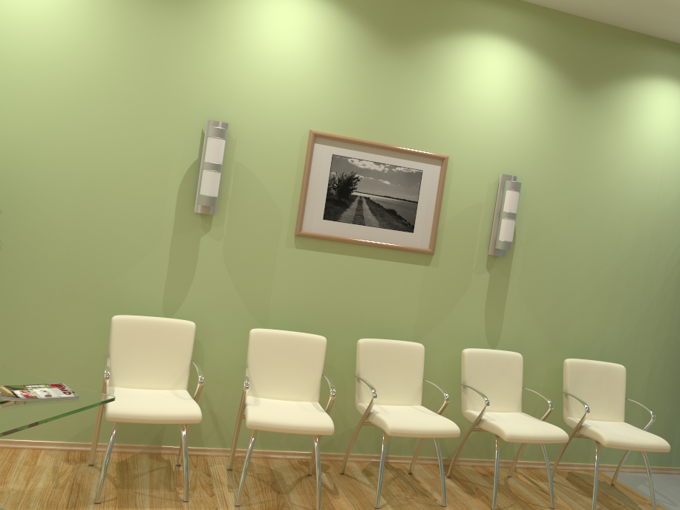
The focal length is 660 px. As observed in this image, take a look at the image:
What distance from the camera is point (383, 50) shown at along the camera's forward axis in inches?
172

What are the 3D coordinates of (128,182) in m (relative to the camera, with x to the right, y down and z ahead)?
(-1.29, -0.44, 4.00)

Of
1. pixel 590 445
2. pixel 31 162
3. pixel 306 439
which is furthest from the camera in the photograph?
pixel 590 445

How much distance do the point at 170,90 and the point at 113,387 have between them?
70.6 inches

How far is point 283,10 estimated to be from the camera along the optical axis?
417 centimetres

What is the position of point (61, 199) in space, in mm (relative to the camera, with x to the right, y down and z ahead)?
(-1646, -330, 3900)

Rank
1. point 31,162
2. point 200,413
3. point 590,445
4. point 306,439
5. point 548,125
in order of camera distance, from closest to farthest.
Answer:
point 200,413 < point 31,162 < point 306,439 < point 548,125 < point 590,445

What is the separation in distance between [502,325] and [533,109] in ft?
5.17

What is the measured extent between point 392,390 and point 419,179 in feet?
4.72

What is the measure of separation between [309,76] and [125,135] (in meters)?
1.22

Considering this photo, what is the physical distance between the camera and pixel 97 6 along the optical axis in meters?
3.87

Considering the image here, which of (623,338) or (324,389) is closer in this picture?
(324,389)

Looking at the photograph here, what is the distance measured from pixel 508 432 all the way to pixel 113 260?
2626 mm

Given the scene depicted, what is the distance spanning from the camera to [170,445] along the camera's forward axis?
4.20 m

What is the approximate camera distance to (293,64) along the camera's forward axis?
4213 mm

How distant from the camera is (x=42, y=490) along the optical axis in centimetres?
346

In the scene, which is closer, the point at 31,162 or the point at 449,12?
the point at 31,162

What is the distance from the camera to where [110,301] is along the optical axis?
158 inches

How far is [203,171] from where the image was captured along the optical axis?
13.1 feet

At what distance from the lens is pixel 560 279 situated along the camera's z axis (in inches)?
193

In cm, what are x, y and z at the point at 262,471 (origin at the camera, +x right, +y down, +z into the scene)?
(-49, 135, 414)

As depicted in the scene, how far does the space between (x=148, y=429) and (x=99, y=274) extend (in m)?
1.02

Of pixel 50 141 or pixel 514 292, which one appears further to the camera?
pixel 514 292
